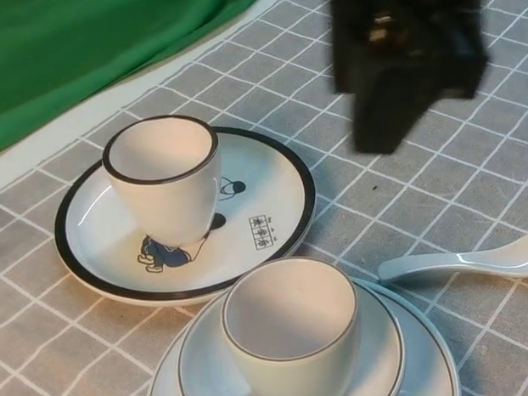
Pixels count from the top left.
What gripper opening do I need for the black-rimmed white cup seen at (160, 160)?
71 millimeters

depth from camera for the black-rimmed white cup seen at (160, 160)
538 millimeters

